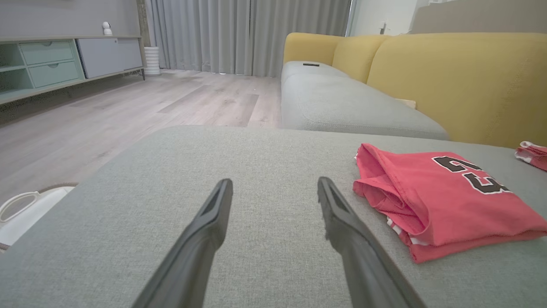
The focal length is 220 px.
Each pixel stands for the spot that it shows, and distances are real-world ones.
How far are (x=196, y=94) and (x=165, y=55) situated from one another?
195.9cm

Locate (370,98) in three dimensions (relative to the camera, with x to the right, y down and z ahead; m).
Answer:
(0.433, -0.250, 0.974)

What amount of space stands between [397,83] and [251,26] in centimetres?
295.1

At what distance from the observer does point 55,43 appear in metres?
1.549

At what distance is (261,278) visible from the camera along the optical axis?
195 millimetres

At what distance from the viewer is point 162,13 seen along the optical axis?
3.412 metres

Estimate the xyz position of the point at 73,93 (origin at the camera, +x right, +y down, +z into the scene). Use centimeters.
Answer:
(-190.6, -57.9, 201.0)

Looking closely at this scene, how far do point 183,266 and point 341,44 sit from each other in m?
2.855

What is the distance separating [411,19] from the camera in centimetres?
169.4

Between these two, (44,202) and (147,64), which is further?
(147,64)

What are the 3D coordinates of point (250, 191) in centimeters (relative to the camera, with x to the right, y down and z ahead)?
(-3.2, 5.1, 29.0)

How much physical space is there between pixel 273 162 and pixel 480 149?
1.711 feet

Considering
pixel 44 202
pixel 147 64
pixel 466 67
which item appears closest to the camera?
pixel 44 202

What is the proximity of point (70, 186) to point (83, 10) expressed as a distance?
98.47 inches

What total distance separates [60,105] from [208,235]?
2.381 m

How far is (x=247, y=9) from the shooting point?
3.358 meters

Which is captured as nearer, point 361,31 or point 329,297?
point 329,297

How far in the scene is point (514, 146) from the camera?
26.43 inches

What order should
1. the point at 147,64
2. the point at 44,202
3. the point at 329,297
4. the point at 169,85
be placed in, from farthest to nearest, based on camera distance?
the point at 147,64, the point at 169,85, the point at 44,202, the point at 329,297

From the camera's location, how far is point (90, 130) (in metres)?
1.305

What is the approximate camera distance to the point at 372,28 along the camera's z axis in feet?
8.012

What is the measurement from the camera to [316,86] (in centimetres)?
112.4

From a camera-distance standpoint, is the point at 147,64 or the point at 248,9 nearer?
the point at 147,64
